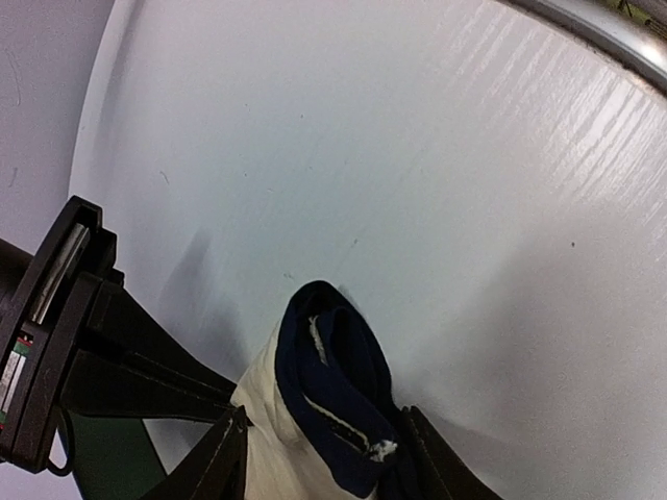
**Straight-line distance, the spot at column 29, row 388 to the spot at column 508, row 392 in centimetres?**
about 13.3 centimetres

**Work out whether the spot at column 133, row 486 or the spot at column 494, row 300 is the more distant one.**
the spot at column 133, row 486

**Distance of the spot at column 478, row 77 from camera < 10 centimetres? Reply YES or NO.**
YES

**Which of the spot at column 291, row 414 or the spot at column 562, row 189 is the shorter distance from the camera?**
the spot at column 562, row 189

